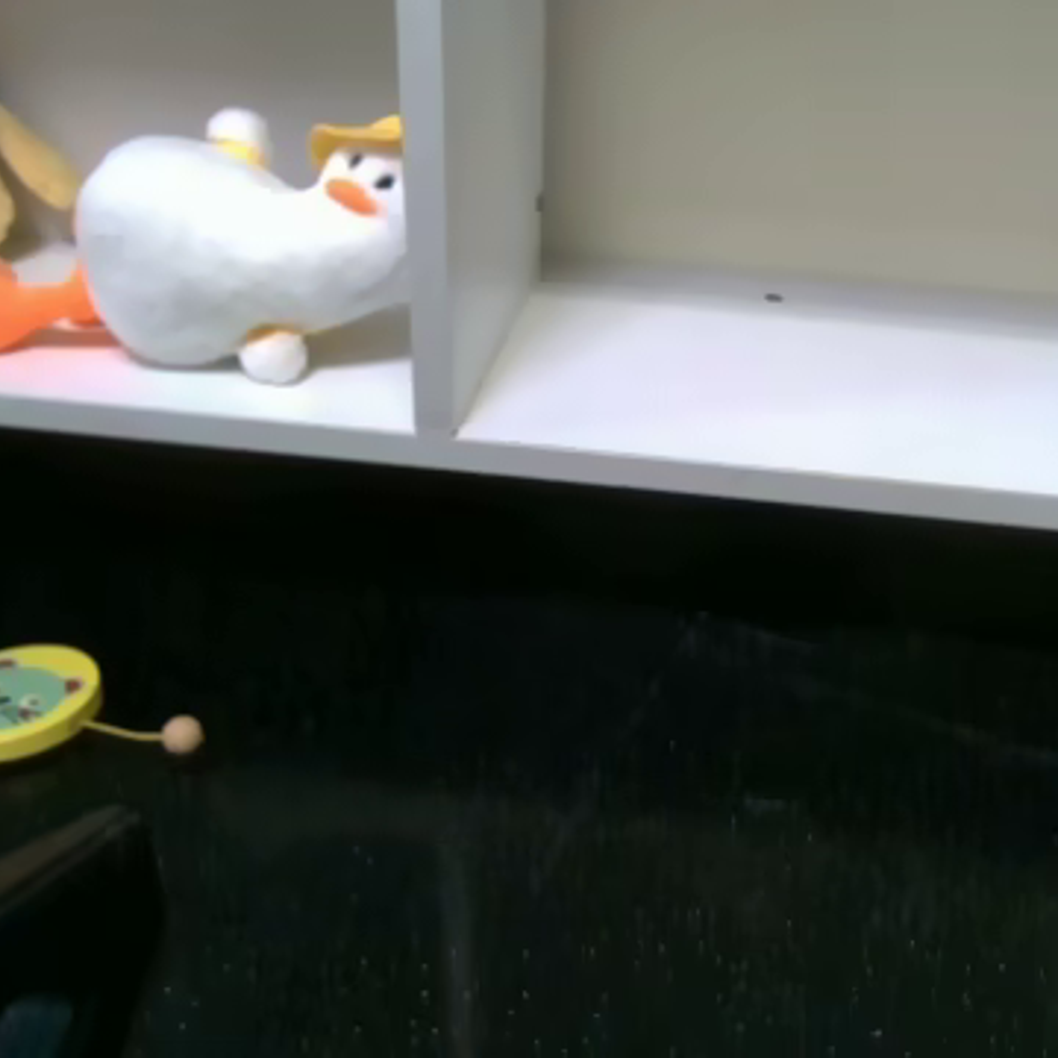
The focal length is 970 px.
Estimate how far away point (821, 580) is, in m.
0.414
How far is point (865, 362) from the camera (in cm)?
38.5
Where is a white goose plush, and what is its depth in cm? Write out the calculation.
Position in the image: (233, 263)
Endpoints: (169, 364), (178, 138)
Size in the image = √((178 - 169)² + (364 - 138)²) = 226 px
Physical size ≈ 7.6 cm
Depth = focal length × physical size / size in the image = 970 × 7.6 / 226 = 32.6 cm
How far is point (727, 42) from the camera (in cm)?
41.4
